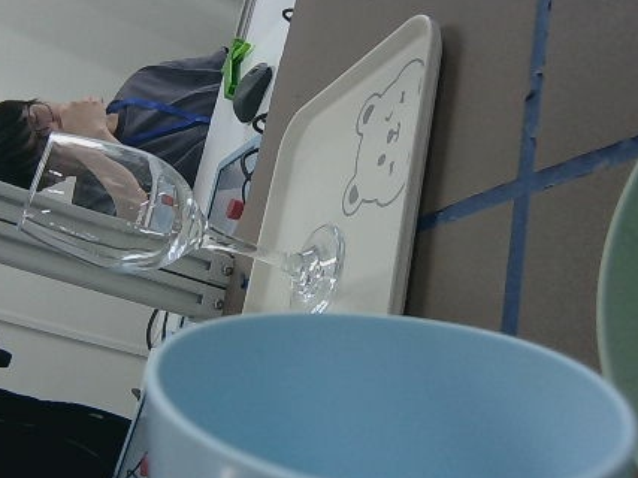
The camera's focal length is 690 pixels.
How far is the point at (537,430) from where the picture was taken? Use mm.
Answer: 150 mm.
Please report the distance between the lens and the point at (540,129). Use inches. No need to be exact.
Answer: 12 in.
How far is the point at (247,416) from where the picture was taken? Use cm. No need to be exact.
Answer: 16 cm.
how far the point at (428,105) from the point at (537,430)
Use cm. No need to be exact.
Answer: 28 cm.
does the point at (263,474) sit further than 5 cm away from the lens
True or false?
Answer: True.
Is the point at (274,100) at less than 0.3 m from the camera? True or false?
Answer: False.
